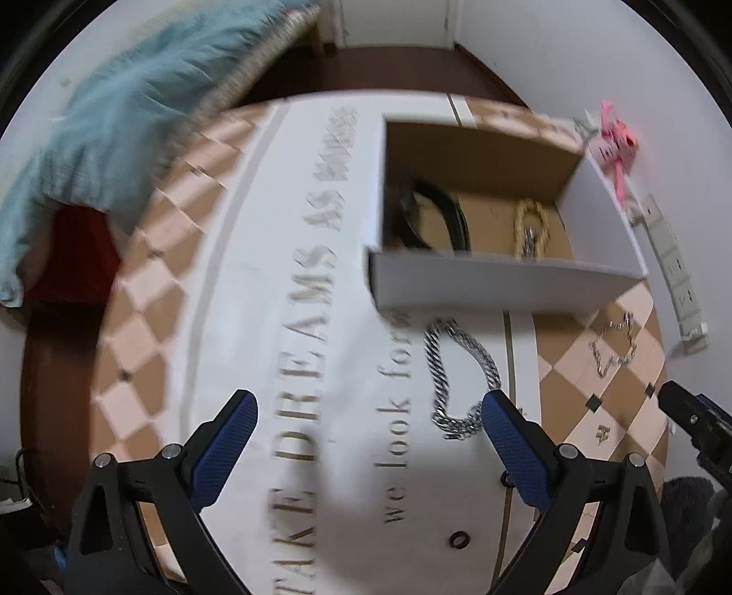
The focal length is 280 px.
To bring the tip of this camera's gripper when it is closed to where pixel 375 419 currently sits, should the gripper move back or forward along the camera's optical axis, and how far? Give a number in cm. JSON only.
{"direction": "forward", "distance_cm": 3.1}

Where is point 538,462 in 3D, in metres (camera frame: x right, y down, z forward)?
(0.050, 0.044, 0.062)

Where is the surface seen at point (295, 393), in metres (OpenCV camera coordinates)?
(-0.046, 0.052, 0.169)

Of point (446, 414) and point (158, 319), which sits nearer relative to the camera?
point (446, 414)

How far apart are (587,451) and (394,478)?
0.15m

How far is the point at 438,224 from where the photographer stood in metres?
0.21

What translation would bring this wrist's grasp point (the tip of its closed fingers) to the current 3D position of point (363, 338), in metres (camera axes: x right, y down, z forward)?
(-0.003, -0.017, 0.050)

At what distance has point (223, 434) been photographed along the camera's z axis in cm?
7.8

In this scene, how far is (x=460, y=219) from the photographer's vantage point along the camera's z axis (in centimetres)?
18.8

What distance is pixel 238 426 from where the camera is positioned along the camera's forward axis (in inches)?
3.53

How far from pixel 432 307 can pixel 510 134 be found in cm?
14.7

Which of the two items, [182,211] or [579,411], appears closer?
[579,411]

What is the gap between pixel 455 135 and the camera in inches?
6.73

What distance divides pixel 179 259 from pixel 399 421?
0.750ft

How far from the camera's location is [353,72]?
1215 millimetres

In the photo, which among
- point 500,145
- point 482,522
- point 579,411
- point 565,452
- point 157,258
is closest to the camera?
point 565,452

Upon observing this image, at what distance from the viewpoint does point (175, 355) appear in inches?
7.08

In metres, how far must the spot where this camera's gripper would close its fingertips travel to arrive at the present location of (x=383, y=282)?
0.05

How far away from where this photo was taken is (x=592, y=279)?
124 millimetres

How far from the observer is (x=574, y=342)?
0.17 m

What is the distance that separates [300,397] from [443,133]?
20.9cm

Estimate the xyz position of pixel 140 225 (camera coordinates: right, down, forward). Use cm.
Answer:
(-26.6, -10.0, 23.7)

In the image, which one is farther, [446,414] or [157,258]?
[157,258]

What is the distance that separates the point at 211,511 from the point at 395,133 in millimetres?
302

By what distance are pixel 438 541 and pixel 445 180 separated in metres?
0.27

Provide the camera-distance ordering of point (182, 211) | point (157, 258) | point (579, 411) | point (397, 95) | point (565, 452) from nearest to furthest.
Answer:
point (565, 452) < point (579, 411) < point (157, 258) < point (182, 211) < point (397, 95)

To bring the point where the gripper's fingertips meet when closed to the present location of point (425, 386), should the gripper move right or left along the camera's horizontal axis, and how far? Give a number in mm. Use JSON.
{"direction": "right", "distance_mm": 36}
